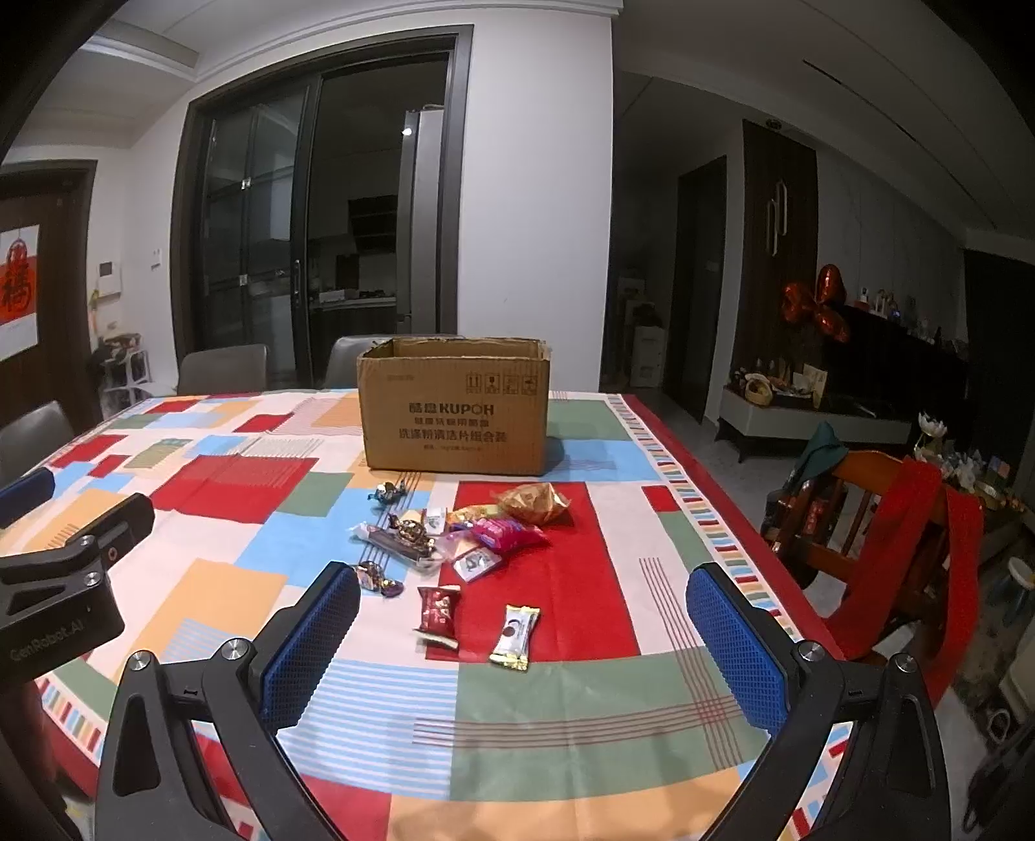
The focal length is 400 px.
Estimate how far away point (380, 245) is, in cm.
338.9
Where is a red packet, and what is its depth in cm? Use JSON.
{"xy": [438, 612], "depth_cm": 27.0}
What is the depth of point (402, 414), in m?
0.47
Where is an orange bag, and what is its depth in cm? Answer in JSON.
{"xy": [534, 503], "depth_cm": 39.1}
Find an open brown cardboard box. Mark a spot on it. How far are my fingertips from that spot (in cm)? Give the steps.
Where the fingertips would meet: pixel (526, 555), depth: about 12.9 cm
Open brown cardboard box: pixel (457, 415), depth: about 46.8 cm
Forward = object depth - fingertip depth = 46.8 - 12.9 = 33.9 cm
Right of the fingertips: about -8.0 cm
Down from the fingertips: about -7.3 cm
Distance = sqrt(forward^2 + right^2 + down^2) = sqrt(33.9^2 + (-8.0)^2 + (-7.3)^2) = 35.6 cm
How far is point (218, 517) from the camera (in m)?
0.37
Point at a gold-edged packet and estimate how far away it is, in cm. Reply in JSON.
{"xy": [516, 634], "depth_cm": 26.4}
